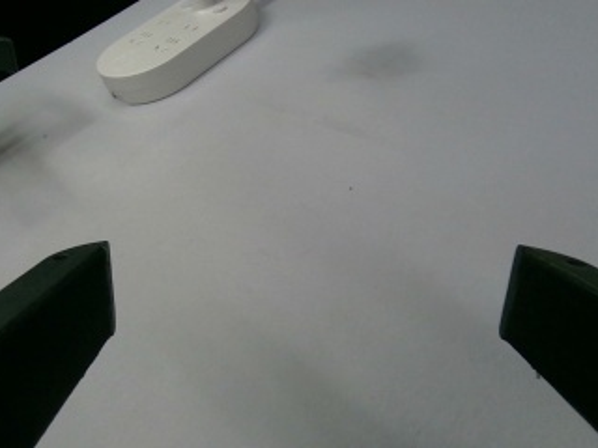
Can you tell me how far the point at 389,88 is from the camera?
311 mm

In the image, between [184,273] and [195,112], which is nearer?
[184,273]

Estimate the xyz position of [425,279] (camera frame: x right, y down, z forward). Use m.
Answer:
(0.061, 0.027, 0.205)

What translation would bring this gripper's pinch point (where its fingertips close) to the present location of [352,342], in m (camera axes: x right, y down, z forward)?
(0.025, 0.048, 0.078)

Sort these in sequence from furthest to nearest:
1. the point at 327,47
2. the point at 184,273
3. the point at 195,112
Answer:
1. the point at 327,47
2. the point at 195,112
3. the point at 184,273

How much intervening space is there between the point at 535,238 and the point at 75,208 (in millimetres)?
293

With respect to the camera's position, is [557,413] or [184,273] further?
[184,273]

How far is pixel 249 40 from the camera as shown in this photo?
1.333 feet

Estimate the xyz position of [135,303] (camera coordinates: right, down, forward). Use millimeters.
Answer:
(-94, 45, 225)

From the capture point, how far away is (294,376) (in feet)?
0.61

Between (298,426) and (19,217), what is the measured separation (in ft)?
0.87

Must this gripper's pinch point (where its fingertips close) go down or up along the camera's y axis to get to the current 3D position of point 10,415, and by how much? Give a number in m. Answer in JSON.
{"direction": "down", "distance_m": 0.022}

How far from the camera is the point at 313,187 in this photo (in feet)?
0.85

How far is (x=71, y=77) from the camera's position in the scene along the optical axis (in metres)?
0.44

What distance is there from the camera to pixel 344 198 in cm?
24.8

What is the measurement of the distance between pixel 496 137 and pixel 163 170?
226 mm

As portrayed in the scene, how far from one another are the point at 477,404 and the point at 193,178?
0.22m

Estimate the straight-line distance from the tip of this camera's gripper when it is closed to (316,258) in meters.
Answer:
0.11

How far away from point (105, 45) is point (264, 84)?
25.9 cm

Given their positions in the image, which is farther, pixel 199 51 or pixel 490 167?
pixel 199 51

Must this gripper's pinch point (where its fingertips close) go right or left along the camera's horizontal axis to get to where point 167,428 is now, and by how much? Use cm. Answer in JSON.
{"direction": "left", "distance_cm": 5.9}

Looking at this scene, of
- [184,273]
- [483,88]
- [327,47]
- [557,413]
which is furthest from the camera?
[327,47]

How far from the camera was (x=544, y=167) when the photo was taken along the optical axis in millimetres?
237

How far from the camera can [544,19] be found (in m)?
0.33

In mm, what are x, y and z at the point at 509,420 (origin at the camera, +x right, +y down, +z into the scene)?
(79, 75, 161)

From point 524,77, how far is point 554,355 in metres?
0.26

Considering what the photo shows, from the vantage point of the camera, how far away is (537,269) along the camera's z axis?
0.08 meters
